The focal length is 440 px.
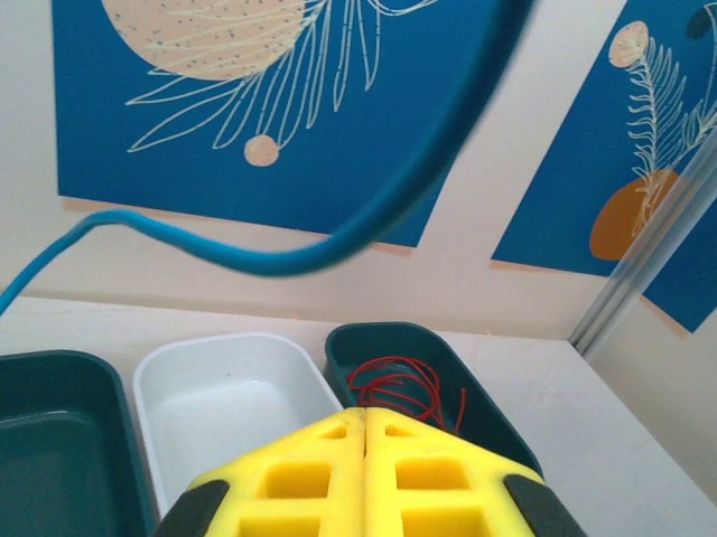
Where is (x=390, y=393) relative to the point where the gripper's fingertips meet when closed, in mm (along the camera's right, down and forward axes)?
(35, 113, 425)

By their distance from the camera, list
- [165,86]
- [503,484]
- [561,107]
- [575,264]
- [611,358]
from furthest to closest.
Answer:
[611,358] > [575,264] > [561,107] > [165,86] > [503,484]

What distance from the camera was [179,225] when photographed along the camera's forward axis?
49.4cm

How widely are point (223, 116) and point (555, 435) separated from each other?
0.545 meters

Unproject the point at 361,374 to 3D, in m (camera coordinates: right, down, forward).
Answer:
(0.003, 0.129, 0.533)

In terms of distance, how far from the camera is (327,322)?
24.08 inches

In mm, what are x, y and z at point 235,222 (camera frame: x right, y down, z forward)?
(-143, -53, 509)

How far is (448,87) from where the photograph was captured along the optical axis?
1.593 ft

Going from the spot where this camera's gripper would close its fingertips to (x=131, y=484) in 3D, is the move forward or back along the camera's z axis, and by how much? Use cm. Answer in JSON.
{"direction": "forward", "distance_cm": 21.0}

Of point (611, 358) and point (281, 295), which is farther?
point (611, 358)

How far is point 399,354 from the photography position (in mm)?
558

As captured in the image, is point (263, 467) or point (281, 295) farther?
point (281, 295)

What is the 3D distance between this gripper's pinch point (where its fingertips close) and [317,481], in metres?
0.023

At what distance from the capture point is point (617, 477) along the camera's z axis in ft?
1.734

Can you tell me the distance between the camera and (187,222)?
1.620 feet

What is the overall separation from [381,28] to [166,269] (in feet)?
1.165

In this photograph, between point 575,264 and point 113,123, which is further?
point 575,264

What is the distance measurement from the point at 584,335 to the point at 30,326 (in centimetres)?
81.8

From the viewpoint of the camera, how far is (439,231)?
59.3cm

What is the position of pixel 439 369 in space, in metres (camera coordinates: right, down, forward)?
(0.098, 0.125, 0.538)

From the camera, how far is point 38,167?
421 millimetres

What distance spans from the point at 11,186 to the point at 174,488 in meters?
0.327

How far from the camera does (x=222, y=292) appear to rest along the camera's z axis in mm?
557

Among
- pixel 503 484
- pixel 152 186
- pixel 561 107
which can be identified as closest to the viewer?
pixel 503 484

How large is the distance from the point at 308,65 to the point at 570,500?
21.29 inches

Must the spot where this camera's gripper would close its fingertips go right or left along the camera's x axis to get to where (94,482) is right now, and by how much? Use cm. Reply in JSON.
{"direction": "left", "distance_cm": 20.8}

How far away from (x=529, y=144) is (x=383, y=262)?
0.781 feet
